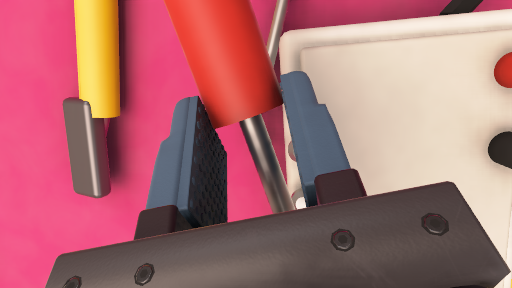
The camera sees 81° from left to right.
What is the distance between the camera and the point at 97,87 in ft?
0.810

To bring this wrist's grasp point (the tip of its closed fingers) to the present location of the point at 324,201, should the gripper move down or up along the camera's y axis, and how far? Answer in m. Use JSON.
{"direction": "down", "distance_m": 0.025}

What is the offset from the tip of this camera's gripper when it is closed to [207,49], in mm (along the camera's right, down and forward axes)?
(-15, -23, -24)

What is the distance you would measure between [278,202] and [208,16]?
77 mm

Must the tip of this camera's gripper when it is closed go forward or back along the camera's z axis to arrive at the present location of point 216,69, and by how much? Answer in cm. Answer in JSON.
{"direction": "back", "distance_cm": 2.3}

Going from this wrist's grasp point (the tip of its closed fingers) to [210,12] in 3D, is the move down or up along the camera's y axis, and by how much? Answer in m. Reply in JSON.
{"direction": "up", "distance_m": 0.034}

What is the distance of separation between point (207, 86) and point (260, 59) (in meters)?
0.022

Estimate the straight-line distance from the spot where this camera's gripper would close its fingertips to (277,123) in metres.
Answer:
0.146

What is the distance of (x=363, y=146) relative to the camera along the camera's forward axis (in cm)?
18.6

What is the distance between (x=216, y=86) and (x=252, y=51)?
18 mm

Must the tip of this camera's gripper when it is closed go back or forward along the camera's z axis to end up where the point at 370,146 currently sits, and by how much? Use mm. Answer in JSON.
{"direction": "forward", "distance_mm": 54}

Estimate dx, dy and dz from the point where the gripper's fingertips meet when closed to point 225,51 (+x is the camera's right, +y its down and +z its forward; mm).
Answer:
(-8, -22, -25)

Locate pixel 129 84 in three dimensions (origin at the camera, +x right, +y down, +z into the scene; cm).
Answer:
(-11.6, -5.4, 27.5)

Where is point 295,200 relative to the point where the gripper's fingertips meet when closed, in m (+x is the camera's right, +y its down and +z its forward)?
(0.028, 0.048, 0.064)

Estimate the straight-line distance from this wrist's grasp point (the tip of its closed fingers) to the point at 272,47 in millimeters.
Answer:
125

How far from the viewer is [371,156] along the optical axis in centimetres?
18.6

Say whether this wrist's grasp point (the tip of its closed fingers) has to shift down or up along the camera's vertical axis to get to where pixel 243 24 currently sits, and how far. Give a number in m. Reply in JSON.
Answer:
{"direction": "up", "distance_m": 0.032}

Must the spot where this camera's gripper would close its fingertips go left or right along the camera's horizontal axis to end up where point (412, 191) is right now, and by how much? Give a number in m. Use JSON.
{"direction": "right", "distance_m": 0.036}

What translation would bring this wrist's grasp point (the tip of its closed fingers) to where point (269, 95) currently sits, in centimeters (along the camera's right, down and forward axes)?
(0.8, -0.7, -1.8)

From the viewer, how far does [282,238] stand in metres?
0.064
